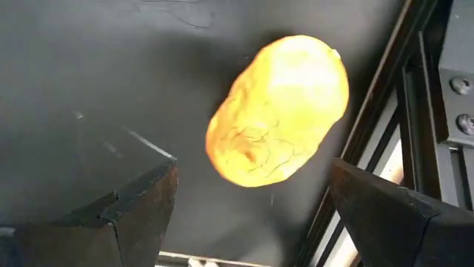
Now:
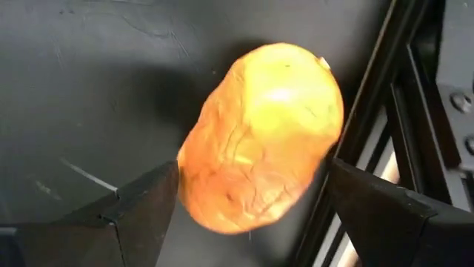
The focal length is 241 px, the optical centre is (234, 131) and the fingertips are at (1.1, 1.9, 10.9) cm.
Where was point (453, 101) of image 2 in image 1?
[452, 85]
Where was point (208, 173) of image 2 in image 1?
[234, 135]
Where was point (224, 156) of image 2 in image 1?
[247, 123]
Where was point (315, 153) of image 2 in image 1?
[321, 126]
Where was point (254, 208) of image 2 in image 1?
[267, 167]
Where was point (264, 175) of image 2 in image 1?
[277, 140]
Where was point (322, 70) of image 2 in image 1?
[333, 60]
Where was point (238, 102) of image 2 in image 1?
[263, 82]
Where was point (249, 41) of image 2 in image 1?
[275, 32]
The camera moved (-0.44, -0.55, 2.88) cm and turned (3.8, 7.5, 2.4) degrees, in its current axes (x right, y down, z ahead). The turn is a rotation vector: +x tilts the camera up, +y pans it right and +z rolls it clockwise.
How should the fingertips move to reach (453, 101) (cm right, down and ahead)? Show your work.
Same point in image 1: (452, 85)
Lens distortion: small
With the camera's turn undone = (452, 85) rotated by (-3.8, -7.5, -2.4) degrees = (397, 98)
Parallax in x = 397 - 453 = -56 px
Pixels from centre = 397 - 234 = 163 px
Depth = (focal length * move right - pixels from centre * move ahead) / parallax = (241 * (-0.44) - 163 * 2.88) / (-56) = (-106.04 - 469.44) / (-56) = -575.48 / (-56) = 10.3 cm
Right of the camera = (x - centre x) * depth / focal length = (453 - 234) * 10.3 / 241 = 9.4 cm
Down from the camera = (y - centre y) * depth / focal length = (101 - 131) * 10.3 / 241 = -1.3 cm
Offset = (right, down, depth) - fingertips = (9.4, -1.3, 10.3) - (1.1, 1.9, 10.9) = (8.3, -3.2, -0.6) cm
Between the fingers? no
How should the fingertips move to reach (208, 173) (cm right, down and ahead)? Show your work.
Same point in image 1: (234, 135)
Lens distortion: small
With the camera's turn undone = (234, 135) rotated by (-3.8, -7.5, -2.4) degrees = (203, 152)
Parallax in y = 152 - 173 = -21 px
Pixels from centre = 152 - 131 = 21 px
Depth = (focal length * move down - pixels from centre * move ahead) / parallax = (241 * (-0.55) - 21 * 2.88) / (-21) = (-132.55 - 60.48) / (-21) = -193.03 / (-21) = 9.2 cm
Right of the camera = (x - centre x) * depth / focal length = (208 - 234) * 9.2 / 241 = -1.0 cm
Down from the camera = (y - centre y) * depth / focal length = (173 - 131) * 9.2 / 241 = 1.6 cm
Offset = (right, down, depth) - fingertips = (-1.0, 1.6, 9.2) - (1.1, 1.9, 10.9) = (-2.1, -0.3, -1.7) cm
Between the fingers? maybe
